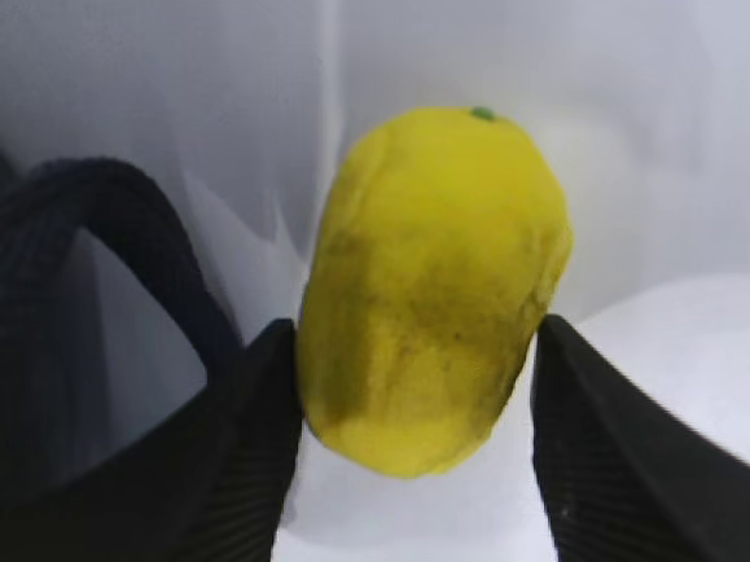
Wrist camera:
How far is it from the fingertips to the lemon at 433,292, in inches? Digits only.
1.0

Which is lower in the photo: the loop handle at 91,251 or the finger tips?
the finger tips

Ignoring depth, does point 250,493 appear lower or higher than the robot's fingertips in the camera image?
lower

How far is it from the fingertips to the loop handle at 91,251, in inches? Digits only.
3.7

